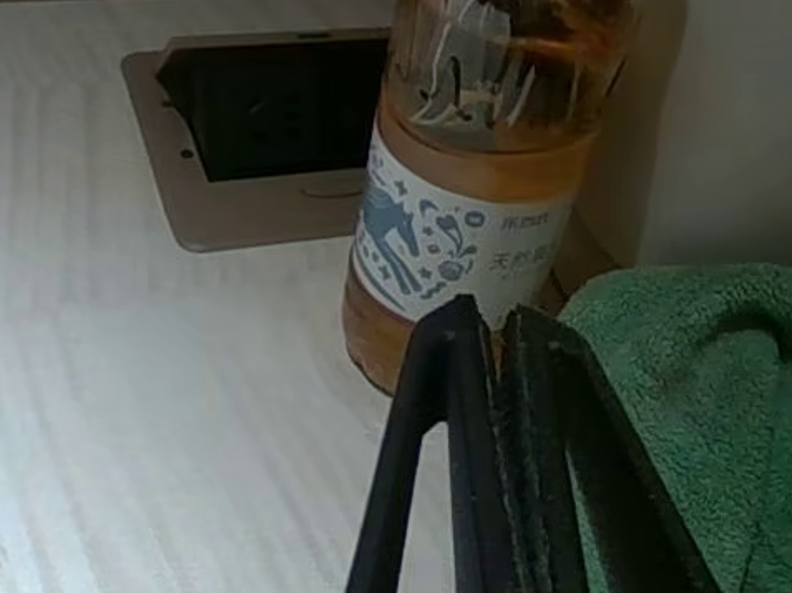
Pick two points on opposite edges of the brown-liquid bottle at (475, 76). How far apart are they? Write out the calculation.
Actual size ≈ 6.2 cm
Edge pixels: (389, 55), (605, 109)
Size in the image = sqrt((605 - 389)^2 + (109 - 55)^2) = 223 px
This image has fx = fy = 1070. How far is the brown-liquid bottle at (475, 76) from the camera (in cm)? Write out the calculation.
Distance = focal length * actual size / size in the image = 1070 * 6.2 / 223 = 29.7 cm
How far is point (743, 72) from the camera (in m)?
0.30
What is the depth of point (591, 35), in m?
0.28
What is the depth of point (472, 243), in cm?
31.6
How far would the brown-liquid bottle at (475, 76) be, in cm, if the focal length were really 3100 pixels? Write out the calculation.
Distance = focal length * actual size / size in the image = 3100 * 6.2 / 223 = 86.2 cm
